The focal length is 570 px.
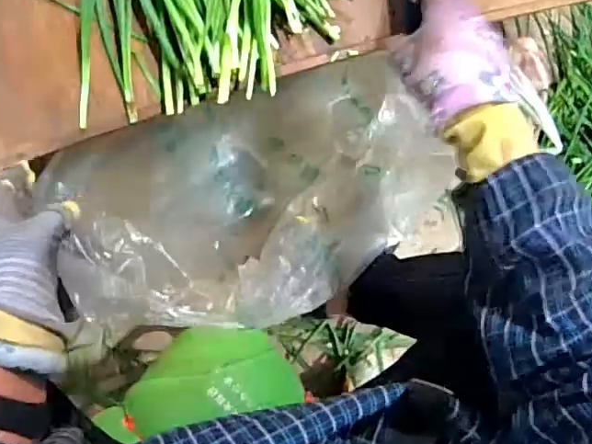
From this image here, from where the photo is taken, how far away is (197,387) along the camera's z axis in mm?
565

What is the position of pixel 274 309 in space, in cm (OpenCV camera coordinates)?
(-1.9, 8.1, 52.0)

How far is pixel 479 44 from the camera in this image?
386 millimetres

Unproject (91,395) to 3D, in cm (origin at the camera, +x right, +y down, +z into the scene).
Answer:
(-30.4, 26.6, 78.8)

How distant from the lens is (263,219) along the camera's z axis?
26.89 inches

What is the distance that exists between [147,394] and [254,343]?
12.9 cm

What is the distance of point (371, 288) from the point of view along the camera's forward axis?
26.12 inches

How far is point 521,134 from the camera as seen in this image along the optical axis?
14.78 inches

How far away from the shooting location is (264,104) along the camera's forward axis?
2.290ft

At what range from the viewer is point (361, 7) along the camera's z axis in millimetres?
465

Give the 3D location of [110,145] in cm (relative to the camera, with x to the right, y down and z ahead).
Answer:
(-20.4, -8.5, 59.8)

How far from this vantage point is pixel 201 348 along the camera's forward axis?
0.59m

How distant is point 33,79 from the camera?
422 millimetres
